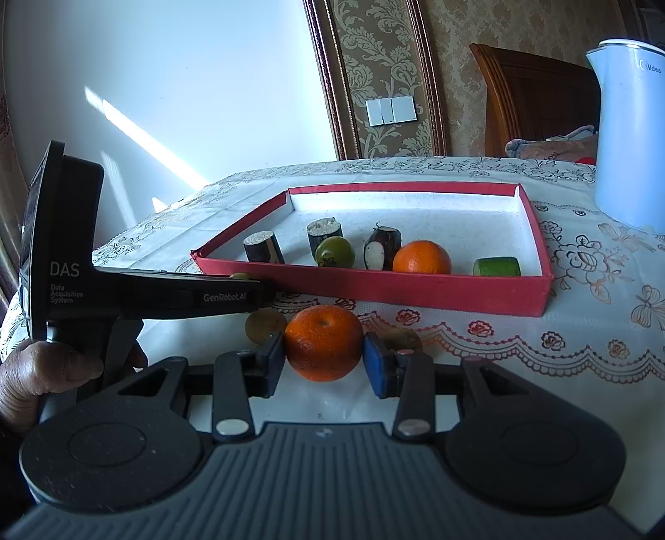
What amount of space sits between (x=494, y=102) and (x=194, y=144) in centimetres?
111.2

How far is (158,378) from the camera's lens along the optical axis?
2.97 inches

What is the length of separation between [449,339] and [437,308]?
1.23 inches

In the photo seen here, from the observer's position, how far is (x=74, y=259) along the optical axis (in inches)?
4.14

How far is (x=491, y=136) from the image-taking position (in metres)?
1.026

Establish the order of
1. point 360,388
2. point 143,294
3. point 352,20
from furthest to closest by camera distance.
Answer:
point 352,20
point 360,388
point 143,294

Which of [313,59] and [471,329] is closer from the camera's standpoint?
[471,329]

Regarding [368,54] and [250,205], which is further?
[368,54]

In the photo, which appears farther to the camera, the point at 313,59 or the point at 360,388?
the point at 313,59

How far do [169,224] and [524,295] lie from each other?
599mm

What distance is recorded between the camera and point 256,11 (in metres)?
0.754

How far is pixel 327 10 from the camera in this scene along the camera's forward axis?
74.3 centimetres

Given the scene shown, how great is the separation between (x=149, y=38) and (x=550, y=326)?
4.066 feet

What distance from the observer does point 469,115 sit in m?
1.037

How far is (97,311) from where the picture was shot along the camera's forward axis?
11.7 centimetres

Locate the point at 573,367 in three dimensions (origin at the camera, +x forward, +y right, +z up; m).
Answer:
(0.131, 0.149, -0.062)

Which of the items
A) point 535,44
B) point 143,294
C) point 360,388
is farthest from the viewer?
point 535,44

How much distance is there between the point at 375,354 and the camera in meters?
0.110

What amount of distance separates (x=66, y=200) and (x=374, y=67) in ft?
3.350

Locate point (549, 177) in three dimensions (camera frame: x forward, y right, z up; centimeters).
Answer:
(40.5, 38.2, 14.4)

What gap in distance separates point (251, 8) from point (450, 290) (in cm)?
107.0

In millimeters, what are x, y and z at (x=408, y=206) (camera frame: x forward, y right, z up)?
(368, 105, 69)

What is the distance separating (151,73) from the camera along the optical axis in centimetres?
78.7
